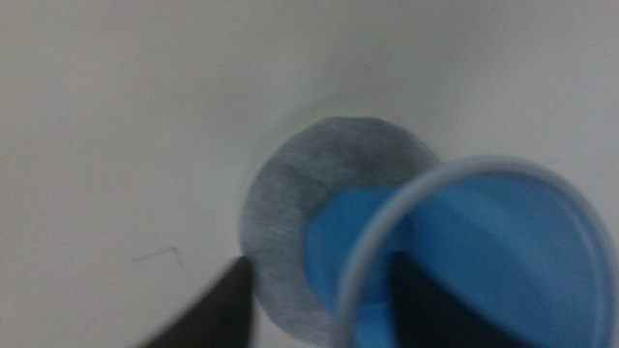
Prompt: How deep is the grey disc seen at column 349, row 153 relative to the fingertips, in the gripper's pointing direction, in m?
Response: 0.06

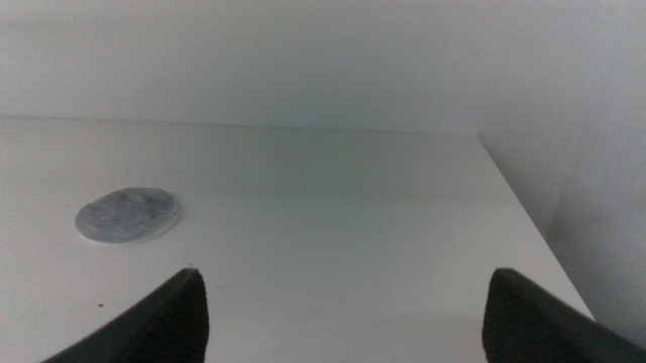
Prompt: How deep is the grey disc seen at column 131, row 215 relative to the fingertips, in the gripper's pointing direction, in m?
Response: 0.29

